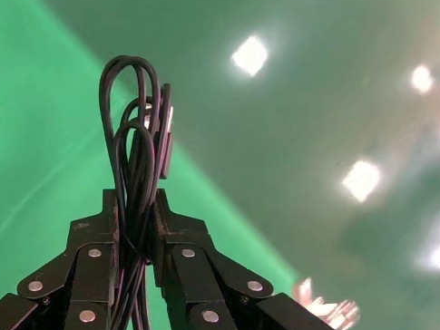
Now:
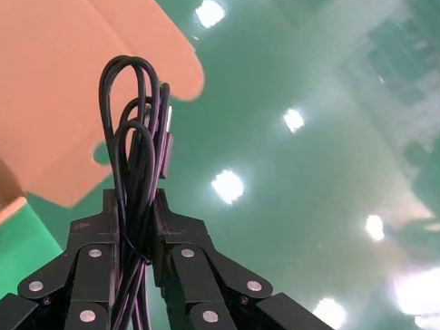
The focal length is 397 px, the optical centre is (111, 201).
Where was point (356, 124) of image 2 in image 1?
out of view
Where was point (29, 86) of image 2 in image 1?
out of view
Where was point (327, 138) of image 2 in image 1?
out of view
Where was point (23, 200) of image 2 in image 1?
out of view
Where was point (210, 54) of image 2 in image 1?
out of view
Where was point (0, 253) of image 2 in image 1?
out of view
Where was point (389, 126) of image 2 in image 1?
out of view
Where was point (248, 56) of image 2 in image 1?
out of view
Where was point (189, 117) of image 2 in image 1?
out of view
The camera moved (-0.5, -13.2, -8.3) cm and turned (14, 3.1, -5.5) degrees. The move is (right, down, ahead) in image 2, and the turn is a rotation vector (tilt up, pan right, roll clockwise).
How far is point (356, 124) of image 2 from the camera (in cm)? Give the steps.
Match in image 1: out of view, so can't triangulate
Depth ≈ 109.0 cm
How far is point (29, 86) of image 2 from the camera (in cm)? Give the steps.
Match in image 1: out of view, so can't triangulate
Depth ≈ 38.7 cm
